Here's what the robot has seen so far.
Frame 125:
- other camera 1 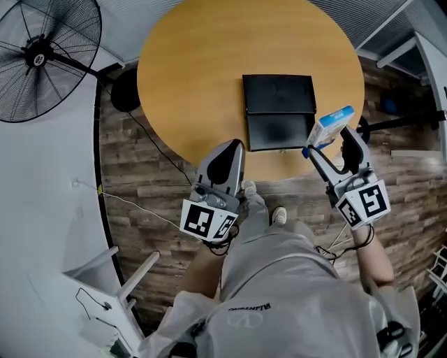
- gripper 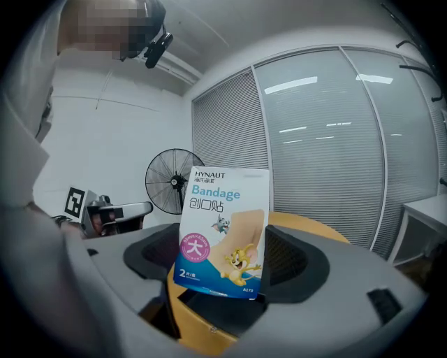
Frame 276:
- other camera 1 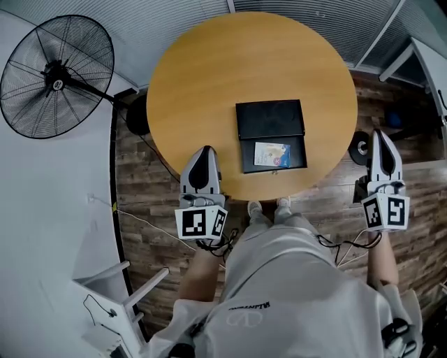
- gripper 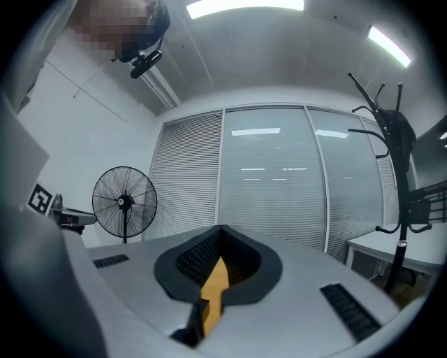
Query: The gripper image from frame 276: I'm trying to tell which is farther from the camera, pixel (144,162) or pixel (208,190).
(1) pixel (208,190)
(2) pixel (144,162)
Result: 2
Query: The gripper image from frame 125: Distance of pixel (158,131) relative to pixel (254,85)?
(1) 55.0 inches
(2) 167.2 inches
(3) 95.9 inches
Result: 1
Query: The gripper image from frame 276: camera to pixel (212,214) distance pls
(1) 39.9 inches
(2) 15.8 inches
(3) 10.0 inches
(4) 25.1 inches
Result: 1
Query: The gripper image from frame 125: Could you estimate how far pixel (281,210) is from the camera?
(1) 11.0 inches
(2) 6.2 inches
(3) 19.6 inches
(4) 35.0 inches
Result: 4
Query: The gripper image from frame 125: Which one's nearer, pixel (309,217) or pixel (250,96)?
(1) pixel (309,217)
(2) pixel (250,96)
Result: 1
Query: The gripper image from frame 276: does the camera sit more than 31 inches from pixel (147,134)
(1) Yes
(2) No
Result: 1
